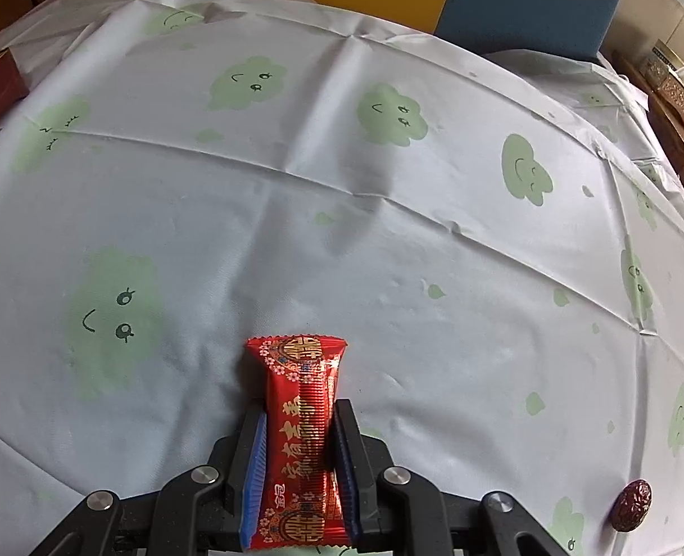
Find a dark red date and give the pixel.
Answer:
(632, 505)

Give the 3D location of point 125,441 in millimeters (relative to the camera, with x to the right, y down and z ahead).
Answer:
(-80, 60, 100)

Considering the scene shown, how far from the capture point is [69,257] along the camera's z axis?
12.3cm

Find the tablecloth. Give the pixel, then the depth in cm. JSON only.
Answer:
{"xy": [307, 206], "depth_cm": 15.7}

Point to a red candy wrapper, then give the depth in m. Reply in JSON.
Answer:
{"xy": [302, 431], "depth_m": 0.102}

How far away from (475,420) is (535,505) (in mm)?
57

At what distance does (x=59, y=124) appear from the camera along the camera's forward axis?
0.153 metres

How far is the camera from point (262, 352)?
0.116 m

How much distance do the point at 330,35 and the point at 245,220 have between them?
7.63 inches

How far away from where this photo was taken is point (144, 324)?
0.393ft

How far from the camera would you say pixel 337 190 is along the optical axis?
6.45 inches

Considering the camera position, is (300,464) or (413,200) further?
(413,200)

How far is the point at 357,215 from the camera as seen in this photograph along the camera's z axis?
0.524 feet

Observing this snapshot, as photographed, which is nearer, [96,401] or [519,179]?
[96,401]

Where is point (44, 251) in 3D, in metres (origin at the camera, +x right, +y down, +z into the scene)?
(-0.142, -0.018, 0.121)

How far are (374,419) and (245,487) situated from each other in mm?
65

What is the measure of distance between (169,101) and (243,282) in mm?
134

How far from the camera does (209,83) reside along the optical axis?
0.185 meters

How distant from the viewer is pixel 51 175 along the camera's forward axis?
0.453ft

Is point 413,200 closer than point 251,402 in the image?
No
